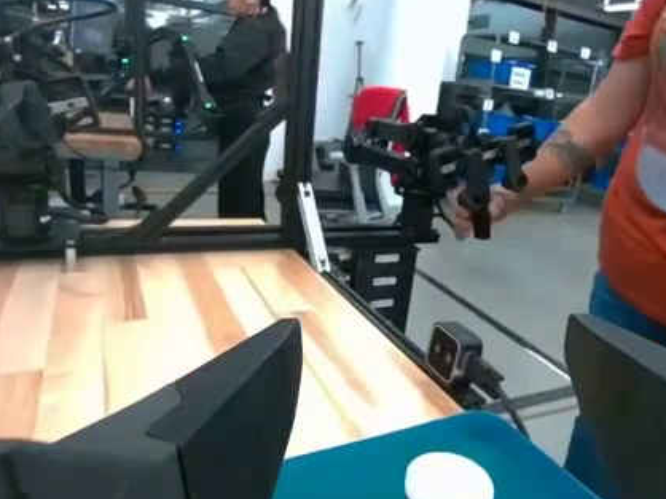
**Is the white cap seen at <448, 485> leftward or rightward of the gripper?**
I'd say right.

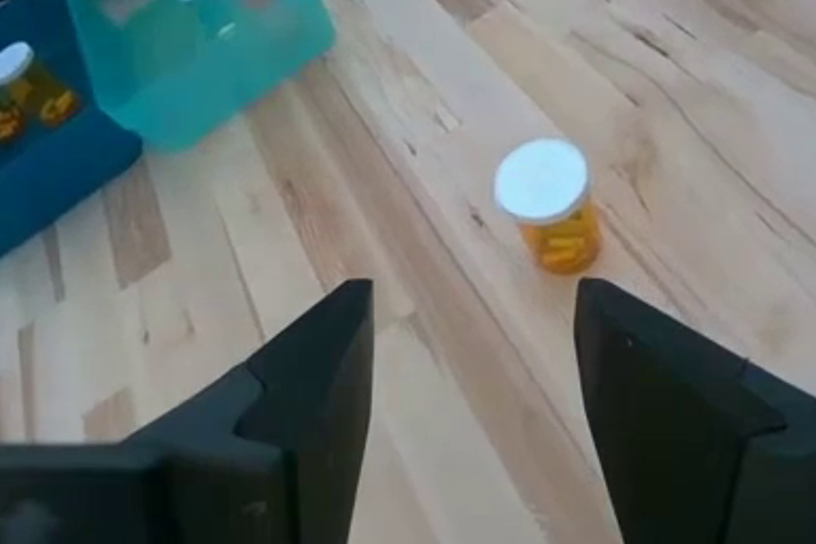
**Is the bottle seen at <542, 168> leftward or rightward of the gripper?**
I'd say right.

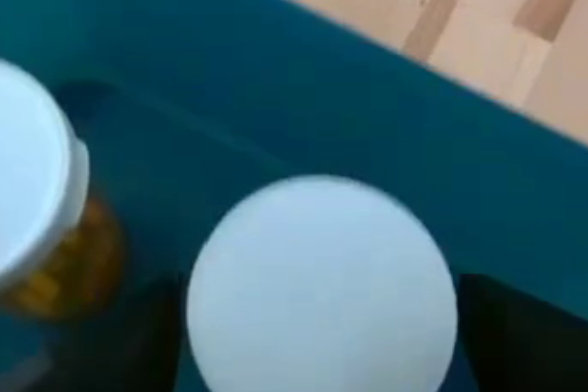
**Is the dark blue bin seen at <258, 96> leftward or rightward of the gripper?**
I'd say left.

